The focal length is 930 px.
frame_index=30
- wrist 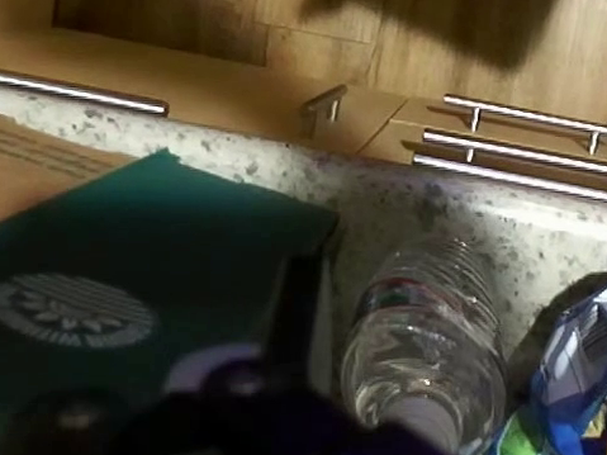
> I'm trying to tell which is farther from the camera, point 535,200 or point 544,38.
point 544,38
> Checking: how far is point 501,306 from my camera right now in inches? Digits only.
19.7
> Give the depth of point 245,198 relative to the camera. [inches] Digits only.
18.7
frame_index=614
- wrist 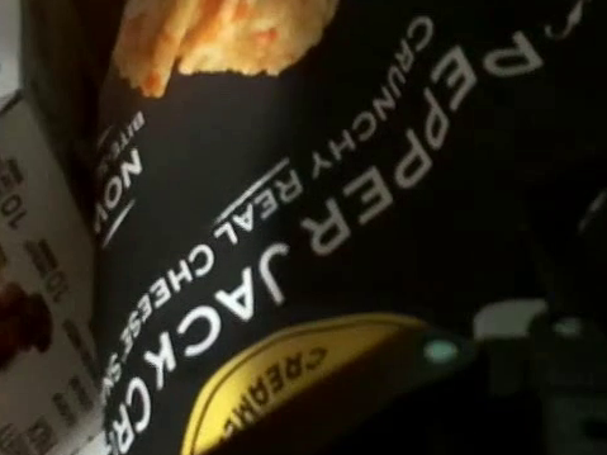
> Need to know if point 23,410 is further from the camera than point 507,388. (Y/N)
Y.
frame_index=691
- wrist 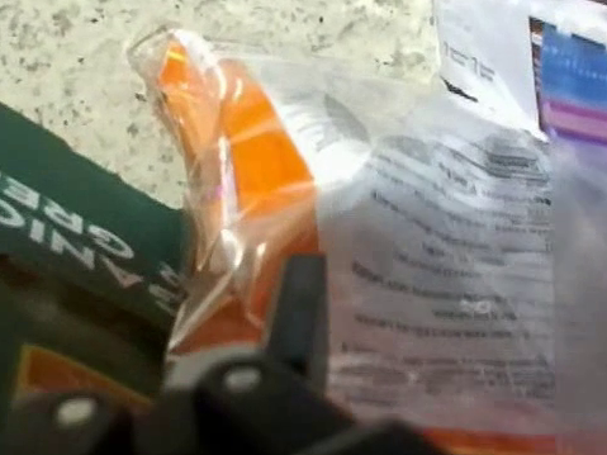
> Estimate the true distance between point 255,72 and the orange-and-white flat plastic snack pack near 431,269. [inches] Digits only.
5.2
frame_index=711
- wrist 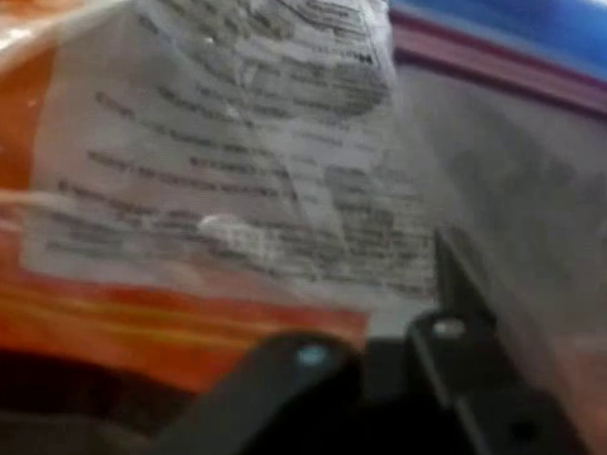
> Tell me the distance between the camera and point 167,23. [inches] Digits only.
8.8
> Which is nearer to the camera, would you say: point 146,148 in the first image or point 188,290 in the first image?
point 188,290 in the first image
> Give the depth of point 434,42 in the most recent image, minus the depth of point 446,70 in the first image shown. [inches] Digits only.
-44.7
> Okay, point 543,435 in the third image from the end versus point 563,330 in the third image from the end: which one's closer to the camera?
point 543,435 in the third image from the end
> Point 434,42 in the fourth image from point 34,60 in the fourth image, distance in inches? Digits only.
3.4
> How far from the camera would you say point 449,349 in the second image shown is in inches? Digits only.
4.7
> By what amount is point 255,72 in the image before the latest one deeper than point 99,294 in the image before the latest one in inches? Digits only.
2.4
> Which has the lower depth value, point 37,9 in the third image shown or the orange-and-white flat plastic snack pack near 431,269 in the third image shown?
orange-and-white flat plastic snack pack near 431,269 in the third image shown
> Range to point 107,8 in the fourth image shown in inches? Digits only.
8.5
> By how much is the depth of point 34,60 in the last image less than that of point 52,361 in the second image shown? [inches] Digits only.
3.0
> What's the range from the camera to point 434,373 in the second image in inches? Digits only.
4.5
